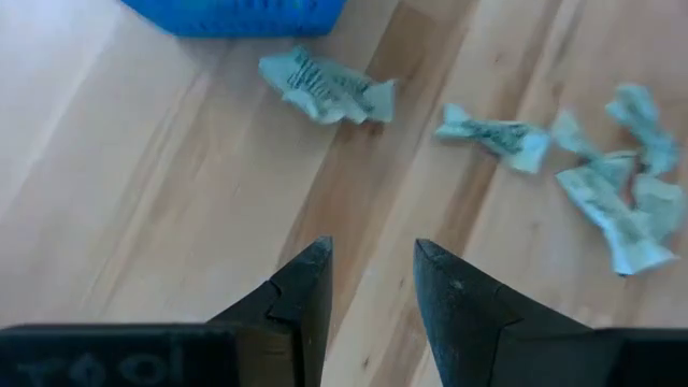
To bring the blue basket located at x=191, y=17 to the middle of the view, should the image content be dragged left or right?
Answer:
Right
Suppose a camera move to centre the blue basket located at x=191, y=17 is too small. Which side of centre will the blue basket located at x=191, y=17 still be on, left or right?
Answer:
Left
